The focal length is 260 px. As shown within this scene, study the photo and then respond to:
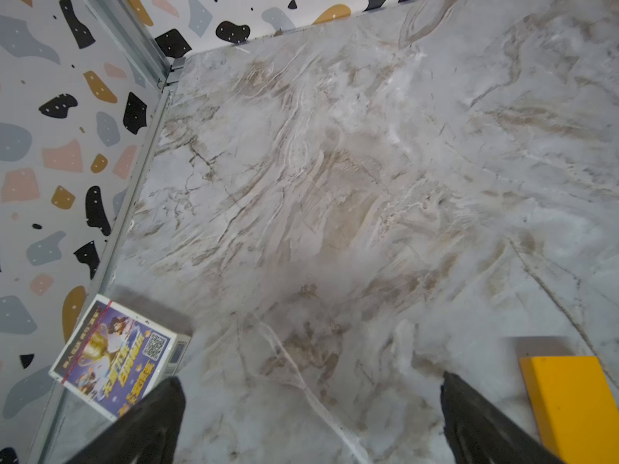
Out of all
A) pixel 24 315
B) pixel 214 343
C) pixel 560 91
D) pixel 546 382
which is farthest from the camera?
pixel 24 315

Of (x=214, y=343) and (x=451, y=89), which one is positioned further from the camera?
(x=451, y=89)

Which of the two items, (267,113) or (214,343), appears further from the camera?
(267,113)

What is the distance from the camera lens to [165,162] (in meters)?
0.296

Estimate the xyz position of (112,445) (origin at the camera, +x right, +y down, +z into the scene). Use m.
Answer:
(-0.050, 0.051, 0.064)

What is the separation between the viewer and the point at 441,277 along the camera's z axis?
0.561ft

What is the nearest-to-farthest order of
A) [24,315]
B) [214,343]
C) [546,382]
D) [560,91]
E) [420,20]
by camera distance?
1. [546,382]
2. [214,343]
3. [560,91]
4. [24,315]
5. [420,20]

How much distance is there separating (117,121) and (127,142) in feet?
0.083

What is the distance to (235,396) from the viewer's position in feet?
0.551

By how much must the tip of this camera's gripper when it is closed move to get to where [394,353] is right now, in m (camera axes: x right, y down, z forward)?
(0.051, 0.017, 0.065)

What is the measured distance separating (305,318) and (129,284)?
165mm

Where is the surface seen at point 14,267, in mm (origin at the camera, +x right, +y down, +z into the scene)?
(-271, 30, 239)

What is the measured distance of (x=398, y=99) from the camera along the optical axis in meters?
0.250

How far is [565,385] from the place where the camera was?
0.126 m

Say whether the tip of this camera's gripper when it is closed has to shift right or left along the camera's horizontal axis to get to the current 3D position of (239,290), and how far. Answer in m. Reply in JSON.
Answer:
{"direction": "left", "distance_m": 0.055}

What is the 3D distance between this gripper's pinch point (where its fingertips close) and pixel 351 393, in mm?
75

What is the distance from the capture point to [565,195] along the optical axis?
0.176 m

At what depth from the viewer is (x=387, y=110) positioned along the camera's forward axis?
24.7 centimetres

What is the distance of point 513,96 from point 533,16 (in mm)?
102

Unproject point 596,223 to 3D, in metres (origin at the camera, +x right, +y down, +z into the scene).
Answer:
(0.182, -0.005, 0.164)

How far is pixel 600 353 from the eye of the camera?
0.445ft

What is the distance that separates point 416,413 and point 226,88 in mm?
362

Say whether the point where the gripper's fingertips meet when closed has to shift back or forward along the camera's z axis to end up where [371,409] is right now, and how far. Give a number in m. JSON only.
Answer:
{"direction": "forward", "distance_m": 0.055}

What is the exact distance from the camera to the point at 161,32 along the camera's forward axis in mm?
365

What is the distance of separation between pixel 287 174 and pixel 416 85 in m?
0.147

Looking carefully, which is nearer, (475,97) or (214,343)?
(214,343)

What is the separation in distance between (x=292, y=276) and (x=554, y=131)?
22.3 centimetres
